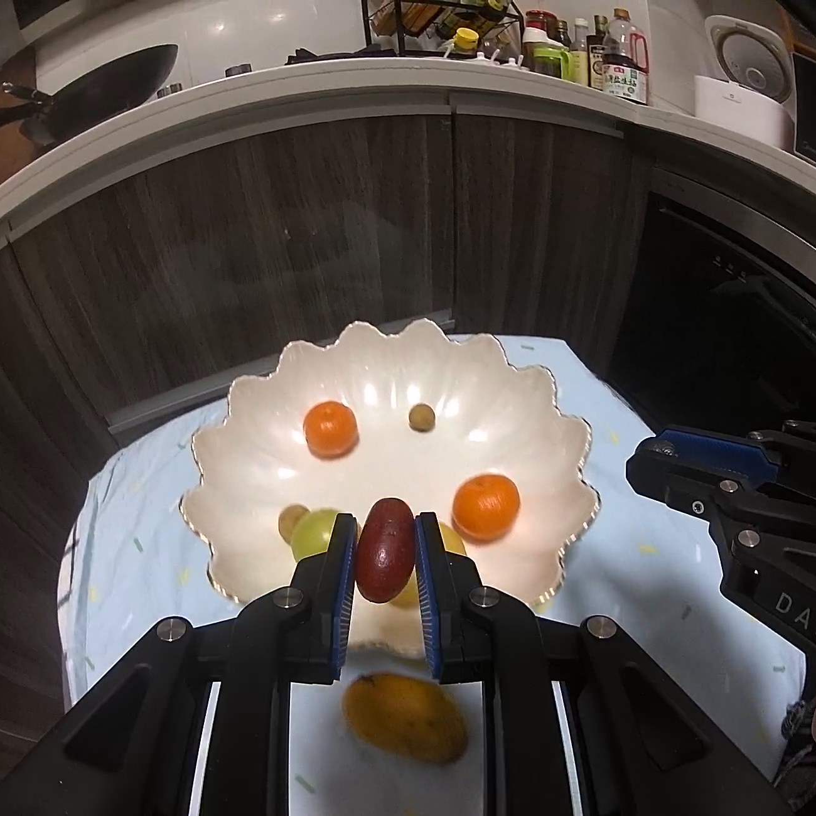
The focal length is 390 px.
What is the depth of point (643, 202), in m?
0.497
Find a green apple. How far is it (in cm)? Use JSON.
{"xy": [314, 534], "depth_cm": 22.3}
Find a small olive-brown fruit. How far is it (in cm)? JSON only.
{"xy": [421, 418], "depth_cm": 32.5}
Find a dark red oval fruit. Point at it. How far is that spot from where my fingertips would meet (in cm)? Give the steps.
Where the fingertips would meet: pixel (384, 528), depth: about 13.1 cm
Dark red oval fruit: pixel (385, 555), depth: about 10.6 cm
Ahead = object depth - fingertip depth = 10.6 - 13.1 = -2.5 cm
Right of the fingertips: about 0.0 cm
Down from the fingertips: about 0.2 cm
Straight-line distance = sqrt(ahead^2 + right^2 + down^2) = sqrt((-2.5)^2 + 0.0^2 + 0.2^2) = 2.5 cm
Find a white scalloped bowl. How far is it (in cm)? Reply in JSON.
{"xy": [389, 346], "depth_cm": 34.7}
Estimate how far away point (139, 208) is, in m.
0.321
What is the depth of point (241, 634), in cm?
6.2
